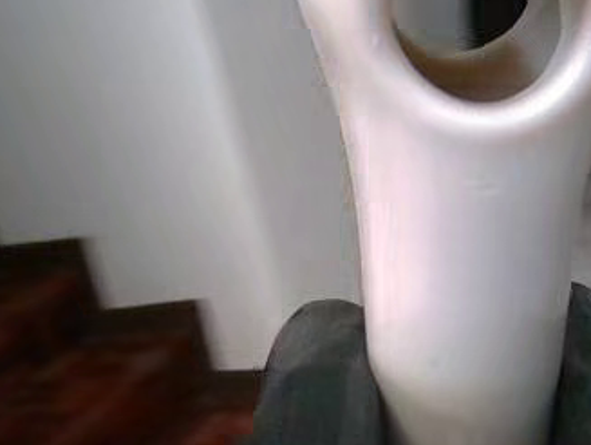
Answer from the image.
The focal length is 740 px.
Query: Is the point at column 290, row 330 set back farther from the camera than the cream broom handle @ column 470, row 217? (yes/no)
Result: yes
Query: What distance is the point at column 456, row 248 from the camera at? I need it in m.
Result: 0.064 m
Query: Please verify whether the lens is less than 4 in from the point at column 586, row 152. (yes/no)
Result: yes
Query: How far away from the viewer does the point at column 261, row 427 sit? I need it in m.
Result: 0.071 m
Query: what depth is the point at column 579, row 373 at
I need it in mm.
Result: 69 mm
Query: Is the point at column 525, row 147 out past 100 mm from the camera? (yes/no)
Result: no
